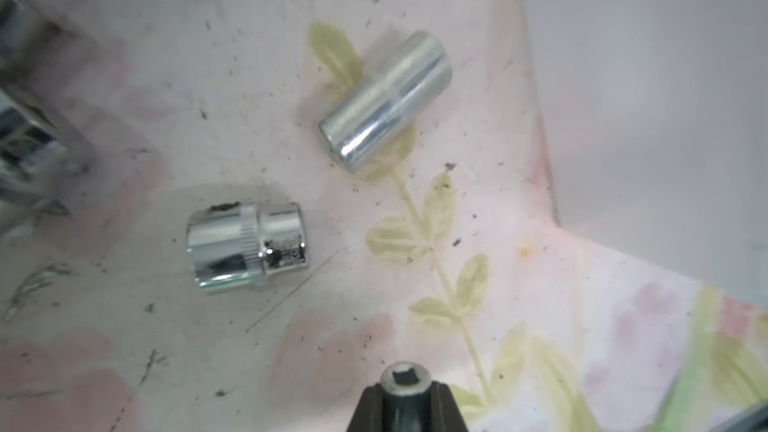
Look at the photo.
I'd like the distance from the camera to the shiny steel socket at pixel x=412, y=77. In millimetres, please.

103 millimetres.

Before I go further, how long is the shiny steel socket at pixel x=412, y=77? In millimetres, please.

51 millimetres.

